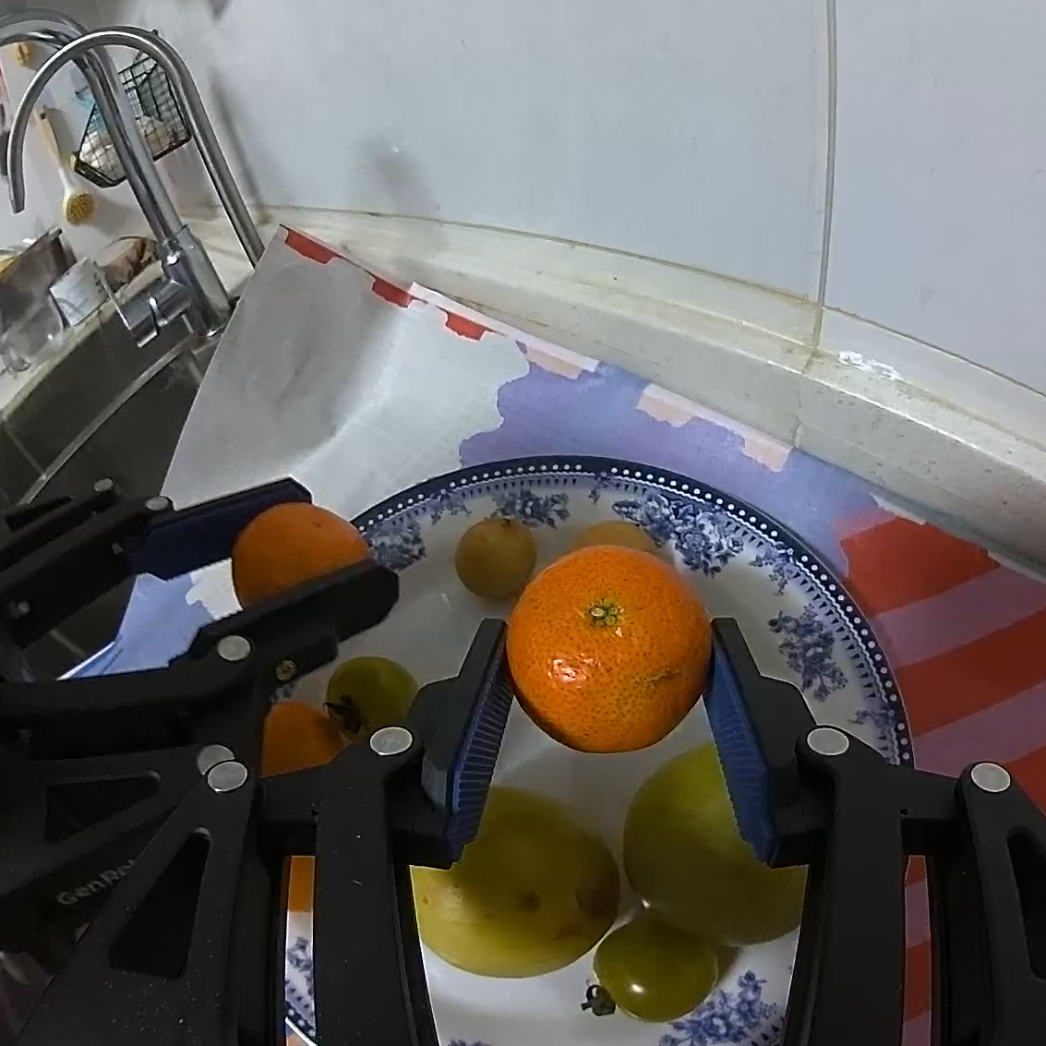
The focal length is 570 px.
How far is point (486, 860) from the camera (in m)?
0.090
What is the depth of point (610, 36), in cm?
14.1
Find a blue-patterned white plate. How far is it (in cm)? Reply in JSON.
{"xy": [745, 564], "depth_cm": 17.0}
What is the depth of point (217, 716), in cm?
8.1
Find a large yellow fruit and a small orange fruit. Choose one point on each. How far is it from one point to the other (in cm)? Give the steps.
Large yellow fruit: at (689, 860), depth ≈ 9.2 cm
Small orange fruit: at (607, 631), depth ≈ 9.8 cm
Offset across the image ≈ 5.0 cm
Depth offset = 9.8 - 9.2 = 0.6 cm
Straight-line distance = √(offset across the image² + depth offset²) = √(5.0² + 0.6²) = 5.0 cm
